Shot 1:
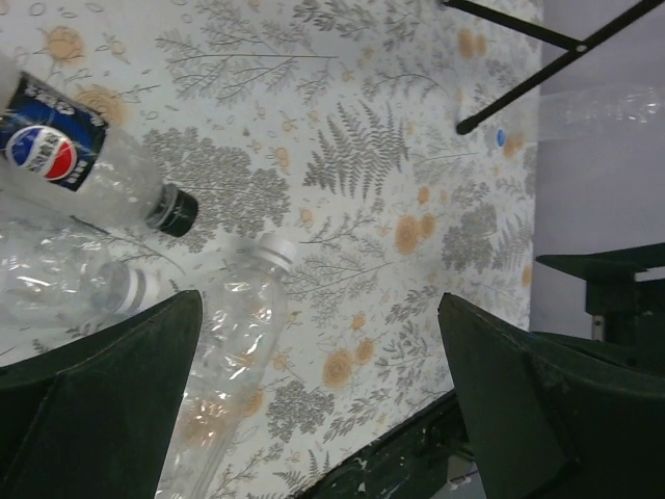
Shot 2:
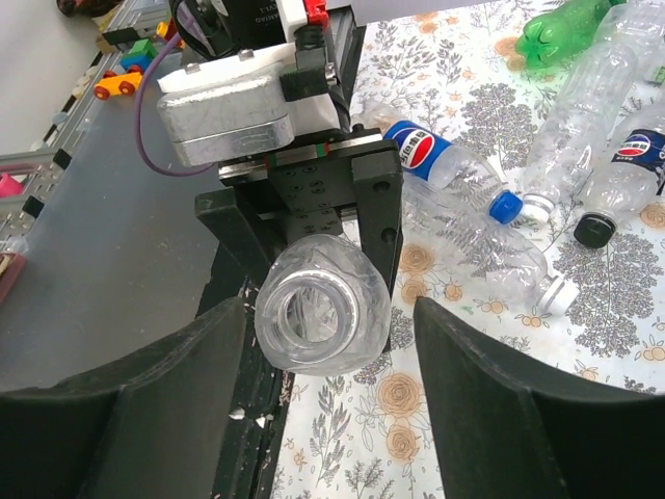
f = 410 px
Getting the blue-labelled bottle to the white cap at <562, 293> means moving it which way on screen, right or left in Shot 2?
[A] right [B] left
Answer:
[A] right
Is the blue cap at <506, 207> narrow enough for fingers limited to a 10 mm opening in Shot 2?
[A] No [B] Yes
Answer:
[A] No
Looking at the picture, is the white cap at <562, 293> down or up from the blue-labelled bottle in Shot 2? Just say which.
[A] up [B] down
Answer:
[B] down
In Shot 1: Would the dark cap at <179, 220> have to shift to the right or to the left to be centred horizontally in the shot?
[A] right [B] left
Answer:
[A] right
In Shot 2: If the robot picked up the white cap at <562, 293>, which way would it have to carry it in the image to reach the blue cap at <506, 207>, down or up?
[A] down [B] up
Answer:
[B] up
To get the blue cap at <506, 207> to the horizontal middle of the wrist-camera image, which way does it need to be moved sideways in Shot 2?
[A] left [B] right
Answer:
[A] left
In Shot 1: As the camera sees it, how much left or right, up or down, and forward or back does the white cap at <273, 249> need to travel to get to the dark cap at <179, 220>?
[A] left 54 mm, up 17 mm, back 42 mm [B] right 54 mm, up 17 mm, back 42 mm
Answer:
[A] left 54 mm, up 17 mm, back 42 mm
